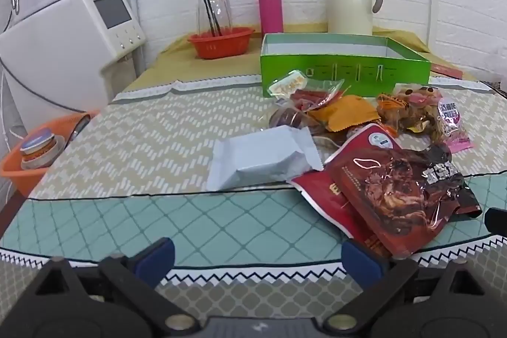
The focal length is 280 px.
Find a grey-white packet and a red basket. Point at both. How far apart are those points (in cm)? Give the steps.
Grey-white packet: pixel (265, 161), depth ≈ 24.0 cm
Red basket: pixel (220, 40), depth ≈ 61.5 cm
Gap in the image plane ≈ 33.1 cm
Depth gap = 61.5 − 24.0 = 37.5 cm
Total distance = √(gap in the image plane² + depth gap²) = √(33.1² + 37.5²) = 50.0 cm
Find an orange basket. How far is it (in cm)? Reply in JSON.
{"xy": [42, 150], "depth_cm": 52.6}
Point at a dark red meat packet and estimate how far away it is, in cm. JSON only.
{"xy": [395, 194], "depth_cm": 19.8}
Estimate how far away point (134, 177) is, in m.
0.281
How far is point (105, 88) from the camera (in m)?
0.628
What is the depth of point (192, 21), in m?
0.738
